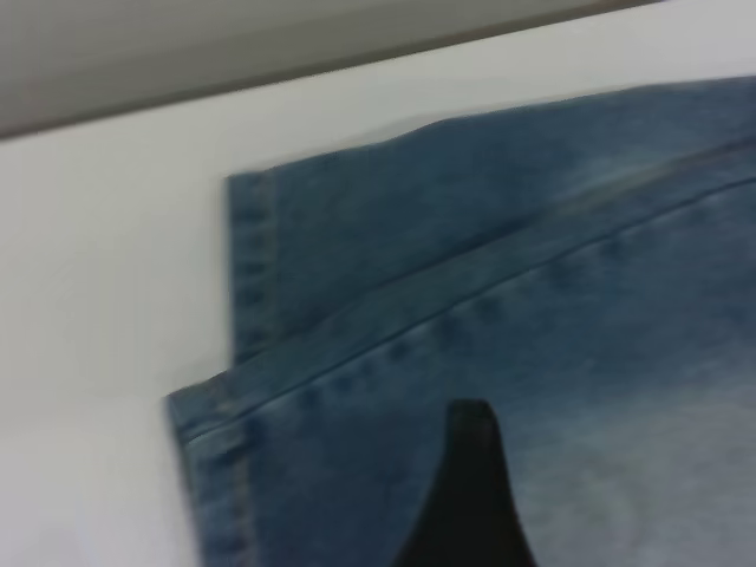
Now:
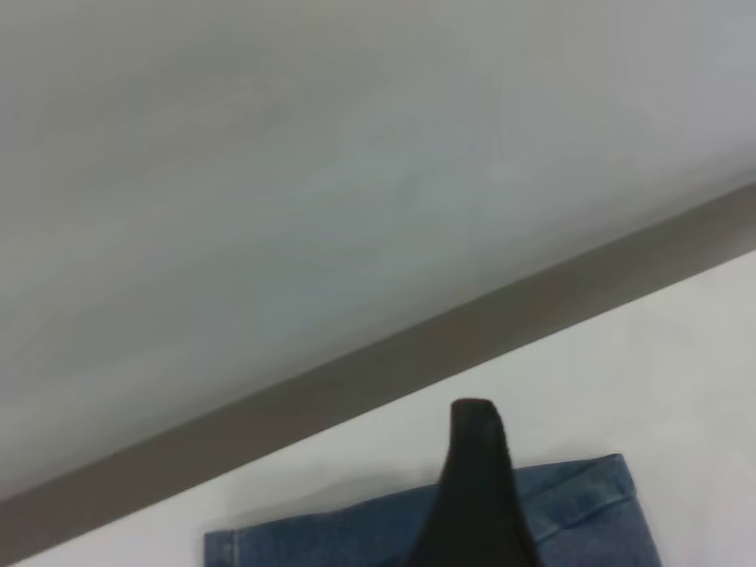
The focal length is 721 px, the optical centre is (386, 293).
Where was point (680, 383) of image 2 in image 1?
out of view
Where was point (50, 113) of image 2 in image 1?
out of view
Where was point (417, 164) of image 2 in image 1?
out of view
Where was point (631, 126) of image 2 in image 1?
out of view
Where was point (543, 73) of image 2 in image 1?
out of view
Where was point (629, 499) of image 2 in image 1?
out of view
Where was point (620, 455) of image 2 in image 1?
out of view
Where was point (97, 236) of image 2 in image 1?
out of view
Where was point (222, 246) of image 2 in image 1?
out of view
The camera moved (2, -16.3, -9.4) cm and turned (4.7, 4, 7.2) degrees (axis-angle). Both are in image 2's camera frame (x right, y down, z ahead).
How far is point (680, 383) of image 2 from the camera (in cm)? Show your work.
Same point in image 1: out of view, so can't triangulate
Estimated depth ~ 45.4 cm
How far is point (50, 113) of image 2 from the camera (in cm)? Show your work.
Same point in image 1: out of view, so can't triangulate
Estimated depth ~ 45.8 cm
